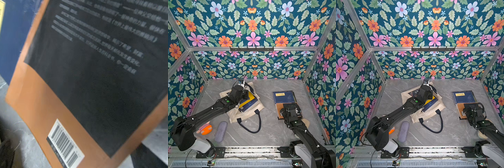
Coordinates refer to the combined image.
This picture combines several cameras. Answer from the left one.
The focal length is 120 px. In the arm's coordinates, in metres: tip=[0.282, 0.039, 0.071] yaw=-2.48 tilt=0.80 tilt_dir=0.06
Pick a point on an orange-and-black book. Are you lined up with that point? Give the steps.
Orange-and-black book: pixel (103, 58)
Where the gripper would land, going straight down: (82, 134)
Offset right in the image ~ 0.018 m
Offset up in the image ~ 0.067 m
Image right, in the arm's axes = (cos(yaw), sin(yaw)) = (cos(-2.48), sin(-2.48)) = (-0.789, -0.614)
Image up, in the arm's axes = (-sin(yaw), cos(yaw)) = (0.614, -0.789)
Move = offset right * image right + offset up * image up = 0.018 * (-0.789, -0.614) + 0.067 * (0.614, -0.789) = (0.027, -0.064) m
New position = tip + move = (0.282, 0.039) + (0.027, -0.064) = (0.309, -0.025) m
Length of the move = sqrt(0.027**2 + (-0.064)**2) = 0.069 m
Lined up (within 0.02 m)? 0.069 >= 0.02, so no
